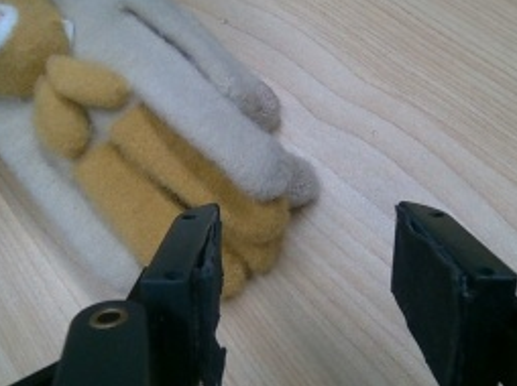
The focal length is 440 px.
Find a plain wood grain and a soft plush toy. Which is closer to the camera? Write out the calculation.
Plain wood grain: at (487, 84), depth ≈ 18.5 cm
Soft plush toy: at (139, 112), depth ≈ 14.9 cm
Comparison: 14.9 < 18.5
Closer to the camera: soft plush toy
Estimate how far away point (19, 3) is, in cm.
15.5
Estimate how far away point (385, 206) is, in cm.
16.5
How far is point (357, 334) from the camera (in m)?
0.15
